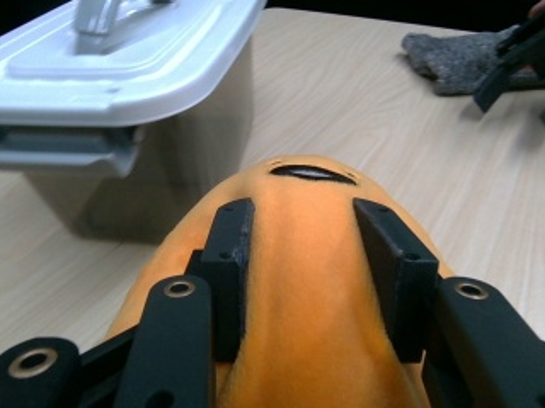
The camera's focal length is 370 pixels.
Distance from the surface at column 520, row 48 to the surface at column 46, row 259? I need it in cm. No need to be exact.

Best guess: 46 centimeters.

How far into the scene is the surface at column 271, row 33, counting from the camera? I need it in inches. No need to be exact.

Roughly 24 inches from the viewpoint.

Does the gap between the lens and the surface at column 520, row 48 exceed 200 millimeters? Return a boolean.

True

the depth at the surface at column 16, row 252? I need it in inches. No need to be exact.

It's roughly 11 inches from the lens.

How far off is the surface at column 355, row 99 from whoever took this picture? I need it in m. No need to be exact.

It's about 0.43 meters away.

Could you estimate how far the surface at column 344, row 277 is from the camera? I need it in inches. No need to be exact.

Depth: 4 inches.

